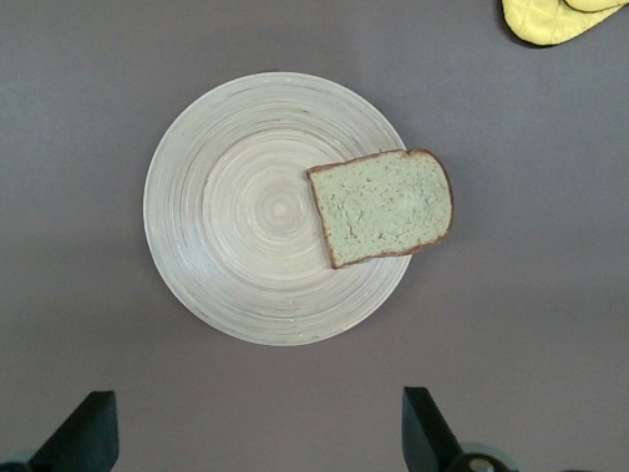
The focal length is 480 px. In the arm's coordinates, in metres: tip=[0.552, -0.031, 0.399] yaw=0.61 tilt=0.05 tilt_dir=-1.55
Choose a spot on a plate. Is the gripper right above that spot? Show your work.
Plate: at (232, 219)
Spot straight below the gripper: (294, 224)
Error right in the image ≈ -0.070 m
Error up in the image ≈ 0.008 m
Image right, in the arm's axes = (cos(yaw), sin(yaw)) = (cos(0.61), sin(0.61)) = (0.820, 0.573)
Image up, in the arm's axes = (-sin(yaw), cos(yaw)) = (-0.573, 0.820)
Move = error right × image right + error up × image up = -0.070 × (0.820, 0.573) + 0.008 × (-0.573, 0.820) = (-0.062, -0.034) m
New position = tip + move = (0.552, -0.031) + (-0.062, -0.034) = (0.490, -0.065) m
Distance to move = √((-0.062)² + (-0.034)²) = 0.071 m
Lined up (within 0.02 m)? 0.071 ≥ 0.02, so no
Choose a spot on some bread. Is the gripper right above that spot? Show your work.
Bread: at (384, 203)
Spot straight below the gripper: (294, 224)
Error right in the image ≈ 0.097 m
Error up in the image ≈ 0.029 m
Image right, in the arm's axes = (cos(yaw), sin(yaw)) = (cos(0.61), sin(0.61)) = (0.820, 0.573)
Image up, in the arm's axes = (-sin(yaw), cos(yaw)) = (-0.573, 0.820)
Move = error right × image right + error up × image up = 0.097 × (0.820, 0.573) + 0.029 × (-0.573, 0.820) = (0.063, 0.079) m
New position = tip + move = (0.552, -0.031) + (0.063, 0.079) = (0.615, 0.048) m
Distance to move = √(0.063² + 0.079²) = 0.101 m
Lined up (within 0.02 m)? 0.101 ≥ 0.02, so no
